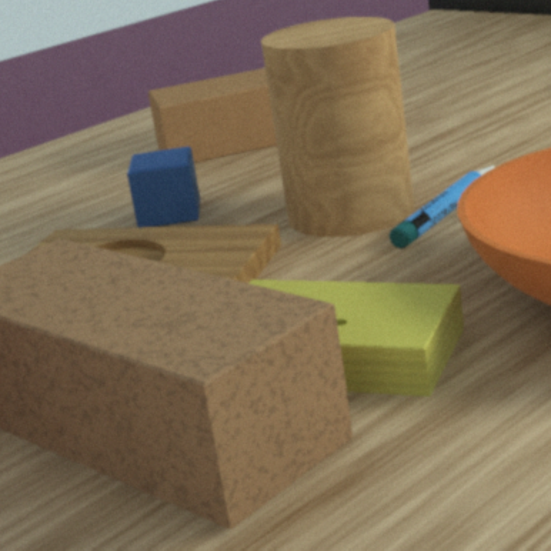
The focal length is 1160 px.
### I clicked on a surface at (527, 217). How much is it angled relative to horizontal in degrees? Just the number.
47

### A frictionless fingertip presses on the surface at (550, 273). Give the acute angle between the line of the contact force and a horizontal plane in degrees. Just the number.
16

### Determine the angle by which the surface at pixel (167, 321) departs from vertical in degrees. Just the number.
90

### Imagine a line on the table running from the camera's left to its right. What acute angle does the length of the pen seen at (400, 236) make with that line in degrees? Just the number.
55

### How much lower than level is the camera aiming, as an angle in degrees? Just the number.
23

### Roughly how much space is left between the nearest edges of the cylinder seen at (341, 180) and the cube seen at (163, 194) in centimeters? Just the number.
4.5

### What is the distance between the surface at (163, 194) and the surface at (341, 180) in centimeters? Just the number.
9.7

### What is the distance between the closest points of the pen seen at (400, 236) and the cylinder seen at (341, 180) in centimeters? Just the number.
1.0

